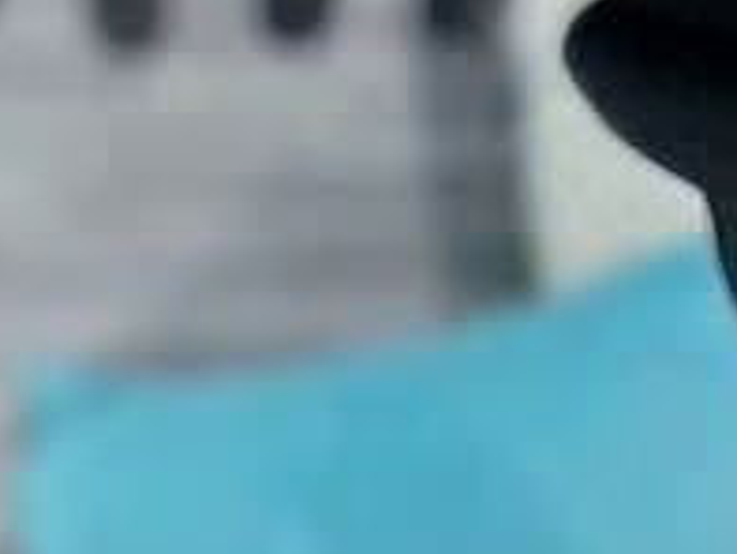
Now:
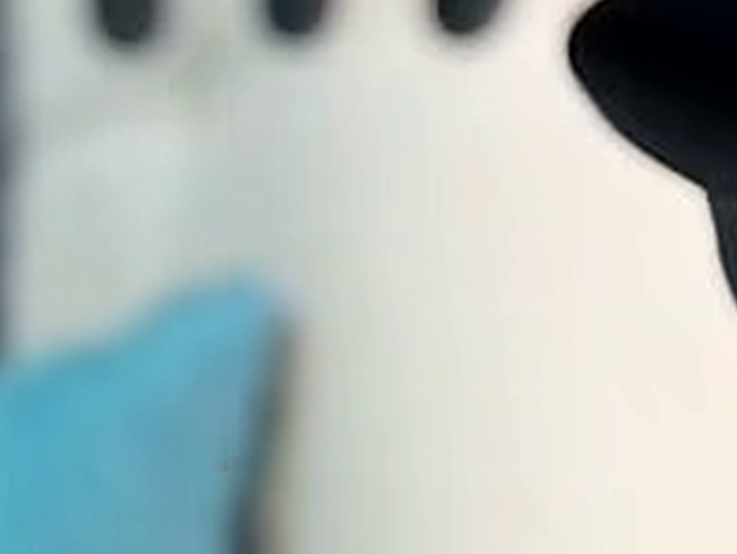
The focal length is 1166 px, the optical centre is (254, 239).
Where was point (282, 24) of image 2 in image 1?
on the gripper
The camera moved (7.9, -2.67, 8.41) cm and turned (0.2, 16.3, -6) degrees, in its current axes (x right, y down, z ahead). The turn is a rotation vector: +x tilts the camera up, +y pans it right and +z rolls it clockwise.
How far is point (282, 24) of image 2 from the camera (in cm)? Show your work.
Same point in image 1: it moves with the camera, so can't triangulate
Depth ≈ 17.7 cm
